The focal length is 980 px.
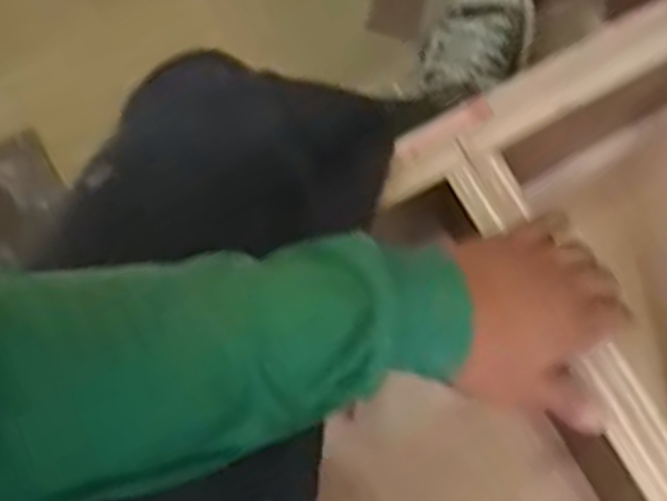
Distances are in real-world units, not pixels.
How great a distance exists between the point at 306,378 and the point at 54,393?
113 mm

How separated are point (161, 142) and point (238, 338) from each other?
14.6cm

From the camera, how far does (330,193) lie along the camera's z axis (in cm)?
57.1

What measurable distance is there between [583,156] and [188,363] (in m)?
0.397

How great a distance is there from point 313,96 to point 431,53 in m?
0.351

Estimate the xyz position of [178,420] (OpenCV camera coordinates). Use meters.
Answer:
(-0.068, 0.075, 0.430)

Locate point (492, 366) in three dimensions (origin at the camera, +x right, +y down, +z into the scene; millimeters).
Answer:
(81, 60, 495)

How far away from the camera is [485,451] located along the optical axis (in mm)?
723

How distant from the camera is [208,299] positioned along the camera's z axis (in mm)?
431

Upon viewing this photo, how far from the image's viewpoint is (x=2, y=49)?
1167 mm

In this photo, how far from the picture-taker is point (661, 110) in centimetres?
70.4

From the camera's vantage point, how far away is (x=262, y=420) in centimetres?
45.8

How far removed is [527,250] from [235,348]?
0.201 m

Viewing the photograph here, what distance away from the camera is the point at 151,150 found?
531mm

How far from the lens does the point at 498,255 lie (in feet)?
1.768

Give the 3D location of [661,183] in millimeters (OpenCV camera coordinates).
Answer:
(241, -49, 716)

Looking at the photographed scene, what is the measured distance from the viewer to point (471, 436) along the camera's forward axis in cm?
72.8

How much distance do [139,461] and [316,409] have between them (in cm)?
8.6
